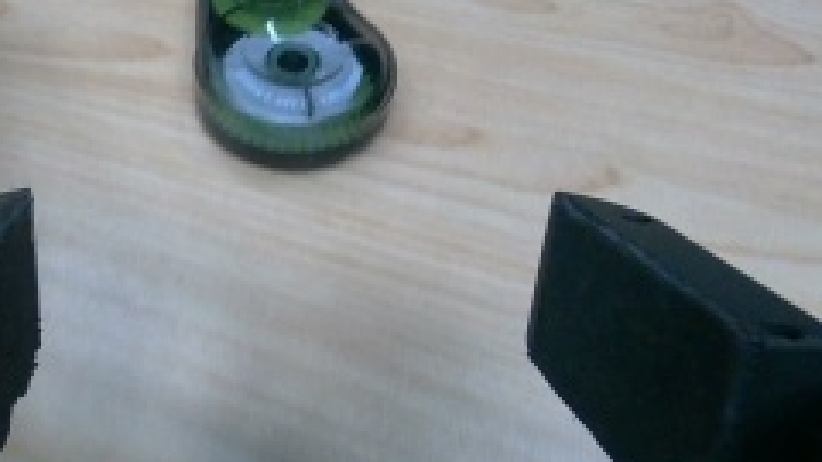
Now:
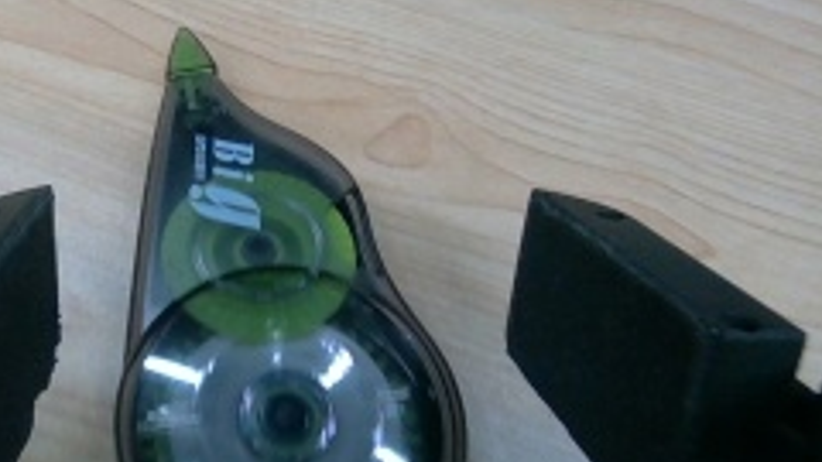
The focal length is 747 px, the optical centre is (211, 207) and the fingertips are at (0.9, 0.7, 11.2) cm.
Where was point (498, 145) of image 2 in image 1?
out of view
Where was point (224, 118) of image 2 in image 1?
out of view
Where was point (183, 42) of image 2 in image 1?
out of view
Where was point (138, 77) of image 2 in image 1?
out of view
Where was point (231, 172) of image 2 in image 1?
out of view
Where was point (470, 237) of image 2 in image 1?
[405, 6]
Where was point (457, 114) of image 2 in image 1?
out of view
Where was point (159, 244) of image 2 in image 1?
out of view
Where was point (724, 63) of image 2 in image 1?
out of view
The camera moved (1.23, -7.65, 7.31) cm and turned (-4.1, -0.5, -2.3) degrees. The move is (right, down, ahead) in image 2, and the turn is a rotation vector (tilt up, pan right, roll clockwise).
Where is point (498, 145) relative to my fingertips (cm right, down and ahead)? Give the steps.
Match in image 1: out of view, so can't triangulate
Estimated depth ≈ 14.7 cm
Right of the camera = (x − centre x) × depth ÷ focal length = (498 − 211) × 14.7 ÷ 747 = 5.6 cm
Down from the camera = (y − centre y) × depth ÷ focal length = (145 − 207) × 14.7 ÷ 747 = -1.2 cm
Offset = (right, down, depth) − fingertips = (5.6, -1.2, 14.7) − (0.9, 0.7, 11.2) = (4.7, -1.9, 3.5) cm
Between the fingers? no
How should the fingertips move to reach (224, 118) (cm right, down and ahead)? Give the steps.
Match in image 1: out of view, so can't triangulate
Estimated depth ≈ 13.2 cm
Right of the camera = (x − centre x) × depth ÷ focal length = (224 − 211) × 13.2 ÷ 747 = 0.2 cm
Down from the camera = (y − centre y) × depth ÷ focal length = (118 − 207) × 13.2 ÷ 747 = -1.6 cm
Offset = (right, down, depth) − fingertips = (0.2, -1.6, 13.2) − (0.9, 0.7, 11.2) = (-0.7, -2.3, 2.0) cm
Between the fingers? no
